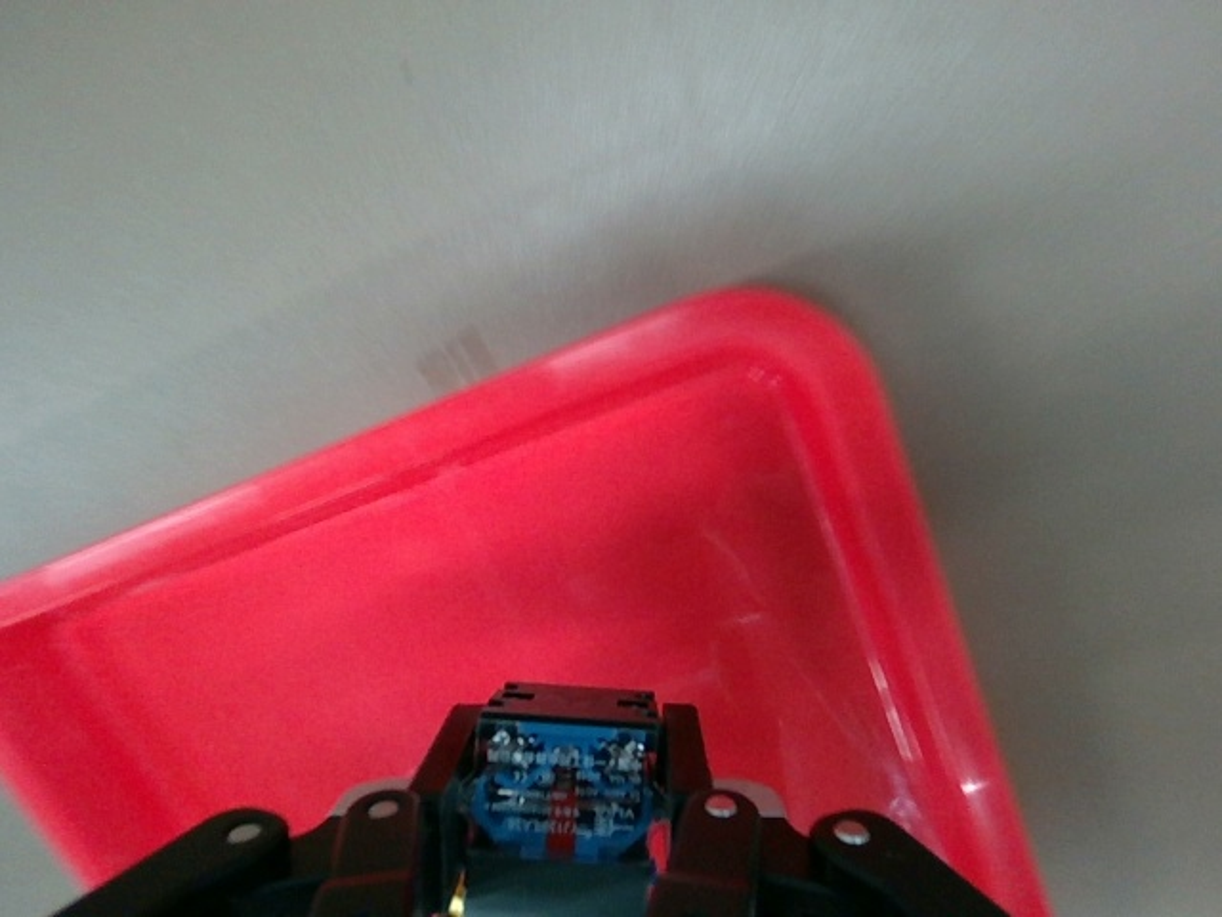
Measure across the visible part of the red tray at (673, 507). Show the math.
Real span ≈ 31.1 cm
Opposite edges: (32, 572), (947, 604)
Span in the image = √((947 − 32)² + (604 − 572)²) = 916 px
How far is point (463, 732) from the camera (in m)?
0.146
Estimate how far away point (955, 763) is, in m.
0.230
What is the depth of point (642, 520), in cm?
22.9
